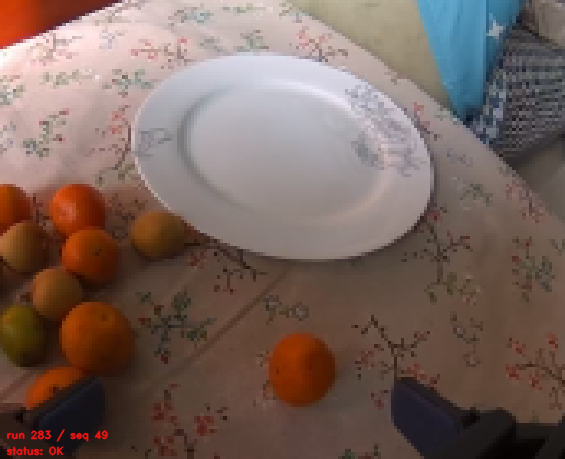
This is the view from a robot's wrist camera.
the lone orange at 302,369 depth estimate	18.1 cm
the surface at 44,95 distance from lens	30.7 cm
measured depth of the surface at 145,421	17.7 cm
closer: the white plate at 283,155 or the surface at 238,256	the surface at 238,256
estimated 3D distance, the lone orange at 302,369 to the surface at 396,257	11.4 cm
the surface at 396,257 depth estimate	26.6 cm
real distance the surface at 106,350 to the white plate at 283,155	17.7 cm
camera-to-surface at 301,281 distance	24.2 cm
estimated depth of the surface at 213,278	23.3 cm
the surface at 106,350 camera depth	17.2 cm
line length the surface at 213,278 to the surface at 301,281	4.8 cm
